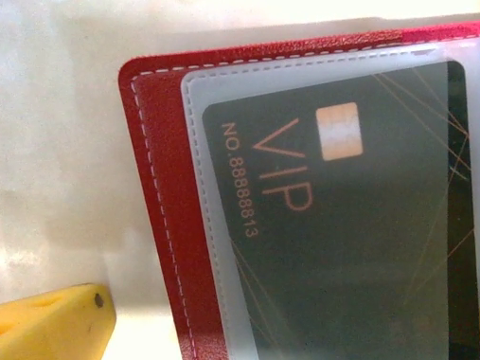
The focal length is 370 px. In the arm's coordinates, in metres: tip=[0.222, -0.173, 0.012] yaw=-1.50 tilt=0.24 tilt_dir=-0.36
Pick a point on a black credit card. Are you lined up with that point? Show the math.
Black credit card: pixel (345, 179)
Where the gripper would land: (294, 304)
Offset right in the picture: about 0.010 m
Offset up in the picture: about 0.035 m
Picture right, in the arm's axes = (cos(yaw), sin(yaw)) = (cos(-1.50), sin(-1.50)) = (0.071, -0.997)
Picture up, in the arm's axes = (-sin(yaw), cos(yaw)) = (0.997, 0.071)
Move = offset right * picture right + offset up * picture up = 0.010 * (0.071, -0.997) + 0.035 * (0.997, 0.071) = (0.036, -0.007) m
New position = tip + move = (0.222, -0.173) + (0.036, -0.007) = (0.258, -0.180) m
Length of the move = sqrt(0.036^2 + (-0.007)^2) = 0.037 m
Lined up (within 0.02 m)? 0.037 >= 0.02, so no
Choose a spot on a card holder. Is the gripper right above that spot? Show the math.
Card holder: pixel (342, 134)
Where the gripper would land: (294, 304)
Offset right in the picture: about 0.008 m
Offset up in the picture: about 0.045 m
Picture right, in the arm's axes = (cos(yaw), sin(yaw)) = (cos(-1.50), sin(-1.50)) = (0.071, -0.997)
Picture up, in the arm's axes = (-sin(yaw), cos(yaw)) = (0.997, 0.071)
Move = offset right * picture right + offset up * picture up = 0.008 * (0.071, -0.997) + 0.045 * (0.997, 0.071) = (0.045, -0.005) m
New position = tip + move = (0.222, -0.173) + (0.045, -0.005) = (0.267, -0.178) m
Length of the move = sqrt(0.045^2 + (-0.005)^2) = 0.045 m
Lined up (within 0.02 m)? 0.045 >= 0.02, so no
